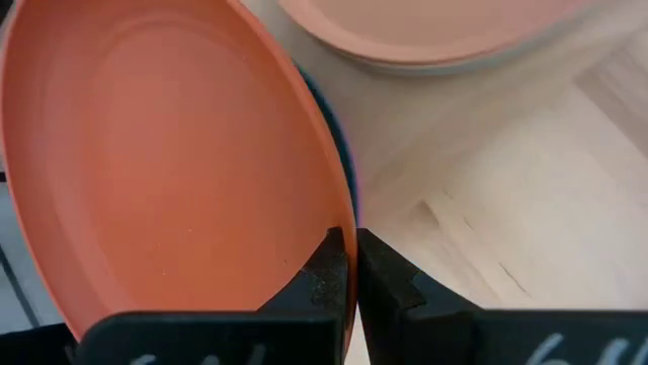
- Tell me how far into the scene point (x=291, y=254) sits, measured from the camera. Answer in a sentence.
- The camera is separated from point (x=291, y=254) by 5.2 inches.
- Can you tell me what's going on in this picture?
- A black gripper is holding the rim of an orange plate above a light wooden surface, with more plates nearby.
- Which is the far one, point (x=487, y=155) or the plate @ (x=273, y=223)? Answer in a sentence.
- Of the two, point (x=487, y=155) and the plate @ (x=273, y=223), the farther is point (x=487, y=155).
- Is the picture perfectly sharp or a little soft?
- A little soft and blurry
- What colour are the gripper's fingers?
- Black
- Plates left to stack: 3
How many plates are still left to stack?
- There are 3 plates left to stack.
